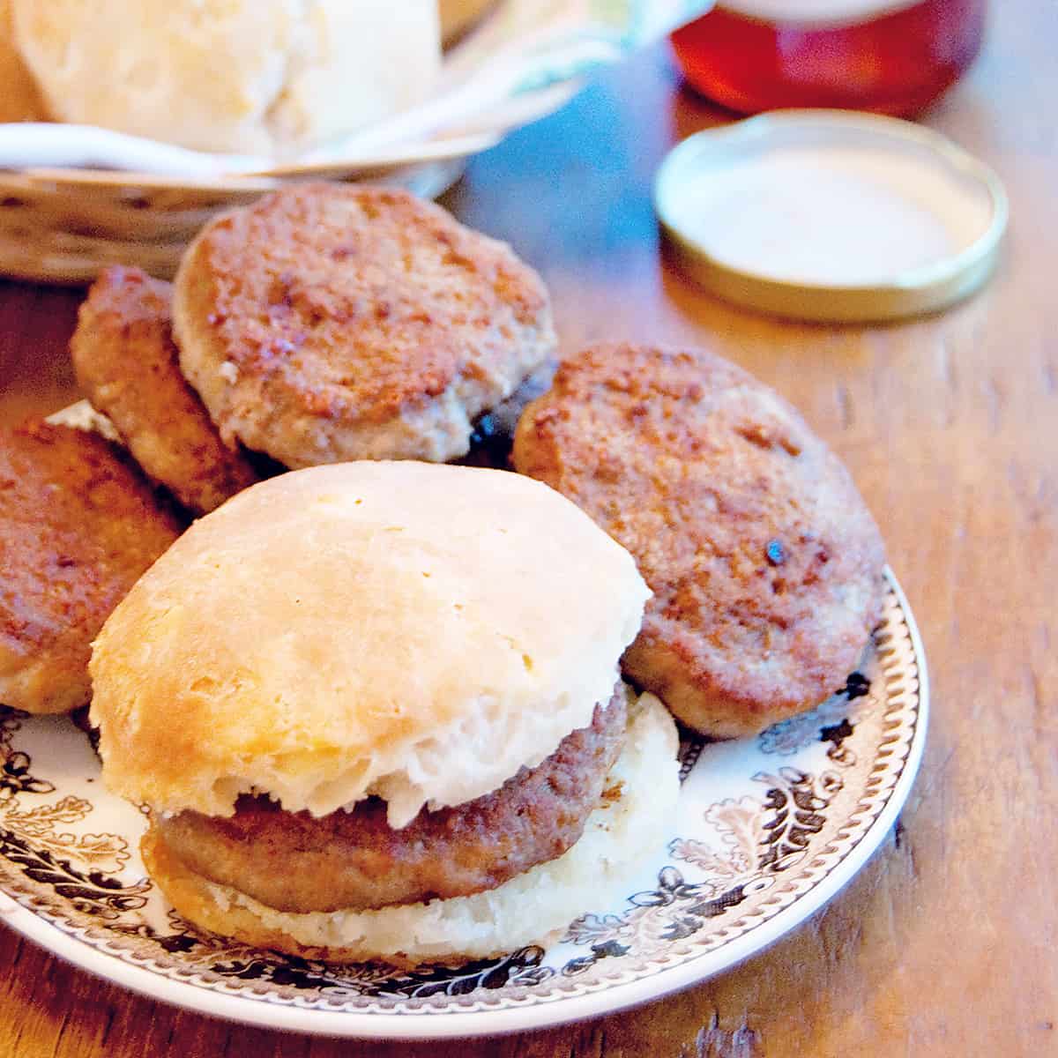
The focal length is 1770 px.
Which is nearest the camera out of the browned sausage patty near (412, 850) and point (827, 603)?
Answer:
browned sausage patty near (412, 850)
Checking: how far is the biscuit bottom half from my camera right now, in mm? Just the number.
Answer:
235
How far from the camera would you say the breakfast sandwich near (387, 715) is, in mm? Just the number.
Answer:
217
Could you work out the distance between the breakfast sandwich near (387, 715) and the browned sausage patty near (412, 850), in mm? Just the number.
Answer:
22
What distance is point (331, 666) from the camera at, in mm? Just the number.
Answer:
221
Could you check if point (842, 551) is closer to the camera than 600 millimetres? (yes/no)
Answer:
Yes
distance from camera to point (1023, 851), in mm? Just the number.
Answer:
273
